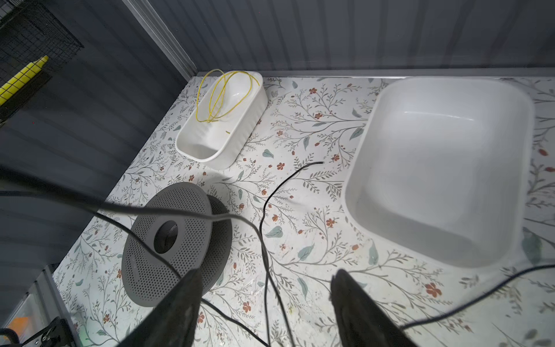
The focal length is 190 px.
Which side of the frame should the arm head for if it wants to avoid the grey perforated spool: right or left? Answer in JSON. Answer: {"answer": "right"}
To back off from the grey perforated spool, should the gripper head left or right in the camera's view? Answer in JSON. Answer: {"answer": "right"}
